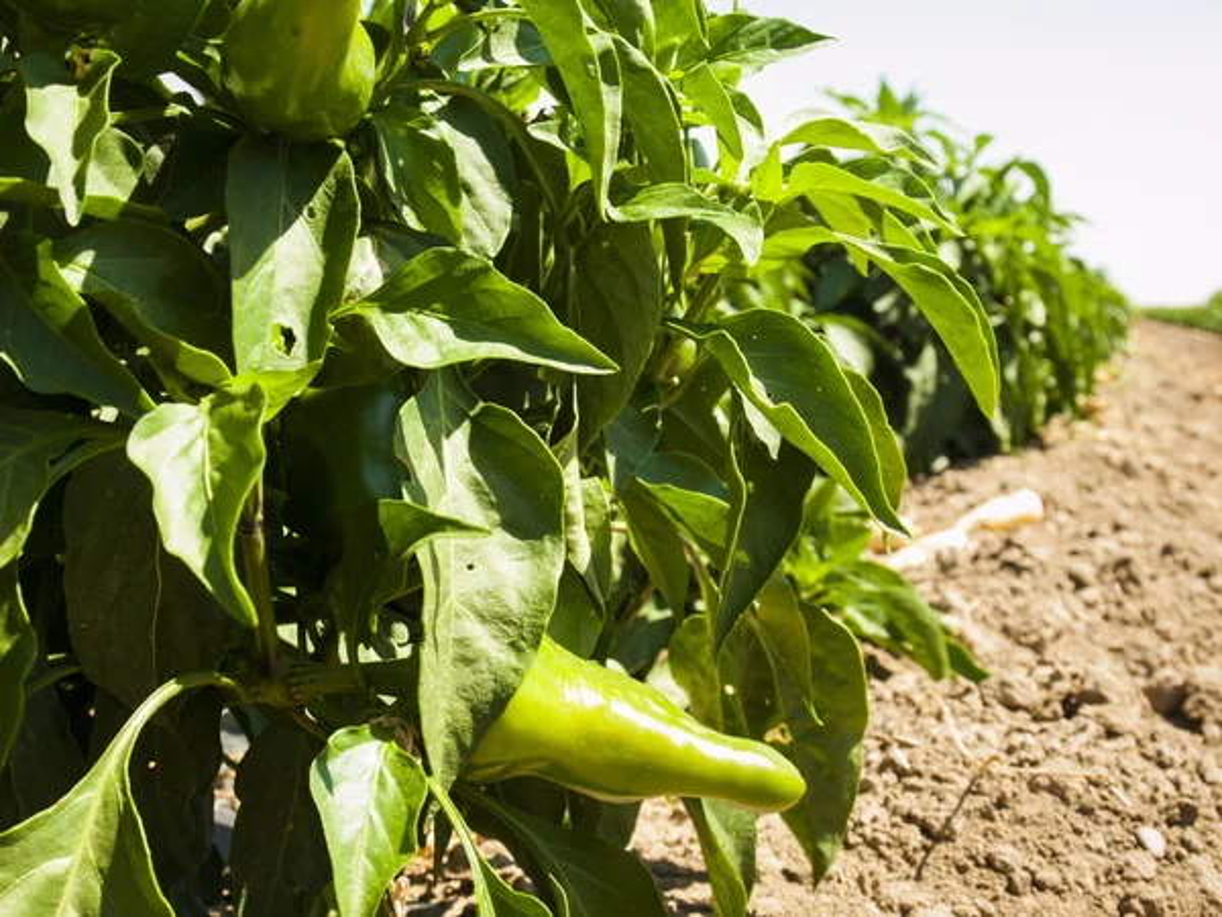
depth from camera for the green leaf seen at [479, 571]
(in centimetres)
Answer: 69.6
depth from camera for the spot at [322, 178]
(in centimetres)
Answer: 71.4
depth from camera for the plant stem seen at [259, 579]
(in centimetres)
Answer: 70.9
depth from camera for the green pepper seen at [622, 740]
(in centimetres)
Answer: 77.5
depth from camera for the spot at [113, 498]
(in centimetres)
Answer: 72.2
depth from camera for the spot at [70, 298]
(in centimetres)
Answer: 66.7
